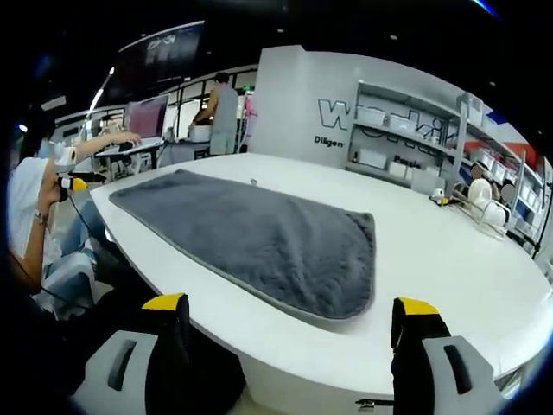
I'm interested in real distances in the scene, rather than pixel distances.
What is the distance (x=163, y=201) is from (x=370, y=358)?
1.630ft

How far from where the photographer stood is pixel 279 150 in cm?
291.1

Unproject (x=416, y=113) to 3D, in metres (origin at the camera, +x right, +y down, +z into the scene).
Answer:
(1.999, -1.555, 1.946)

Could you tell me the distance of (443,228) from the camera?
0.47 metres

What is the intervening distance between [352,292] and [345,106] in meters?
2.91

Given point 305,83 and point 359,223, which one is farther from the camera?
point 305,83

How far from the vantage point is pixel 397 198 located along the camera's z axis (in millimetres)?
720

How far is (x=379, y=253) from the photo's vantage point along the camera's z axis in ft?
1.00

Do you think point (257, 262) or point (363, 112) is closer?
point (257, 262)

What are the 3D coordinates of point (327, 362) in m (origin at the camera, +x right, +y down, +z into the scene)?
(0.038, 0.137, 0.126)

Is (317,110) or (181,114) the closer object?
(317,110)

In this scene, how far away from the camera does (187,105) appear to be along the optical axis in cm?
383.9

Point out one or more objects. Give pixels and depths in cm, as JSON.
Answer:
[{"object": "towel", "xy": [260, 238], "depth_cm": 29.7}]

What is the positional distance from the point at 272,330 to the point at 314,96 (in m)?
3.08

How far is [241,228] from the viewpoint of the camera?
319 mm

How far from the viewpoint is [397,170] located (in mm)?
2087

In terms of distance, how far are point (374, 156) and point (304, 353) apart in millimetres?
2550

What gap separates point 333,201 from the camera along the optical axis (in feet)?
1.75
